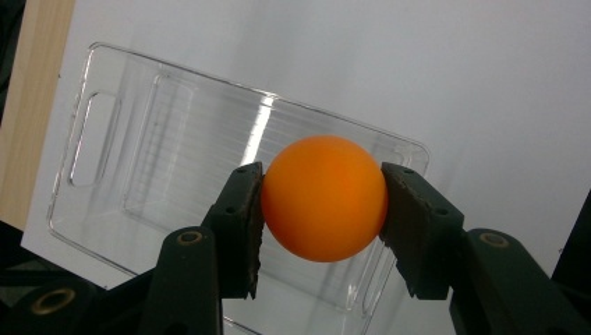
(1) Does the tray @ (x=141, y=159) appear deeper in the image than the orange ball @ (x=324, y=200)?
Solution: Yes.
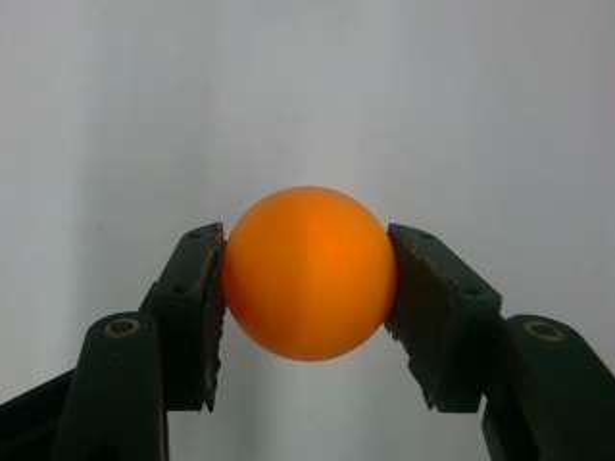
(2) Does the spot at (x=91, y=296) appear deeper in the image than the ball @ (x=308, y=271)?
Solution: Yes.
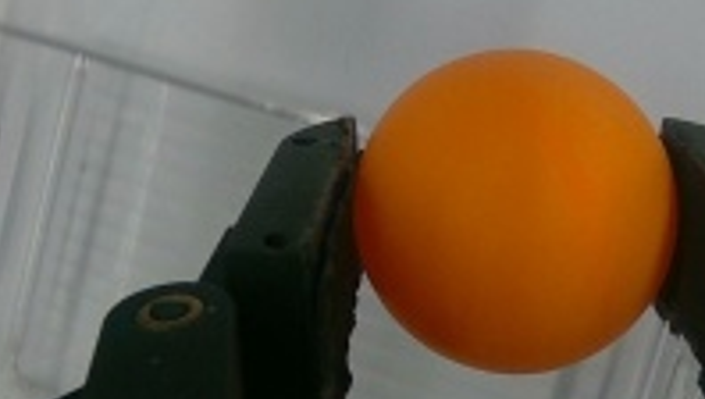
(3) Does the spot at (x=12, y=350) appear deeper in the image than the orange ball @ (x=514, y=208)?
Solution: Yes.
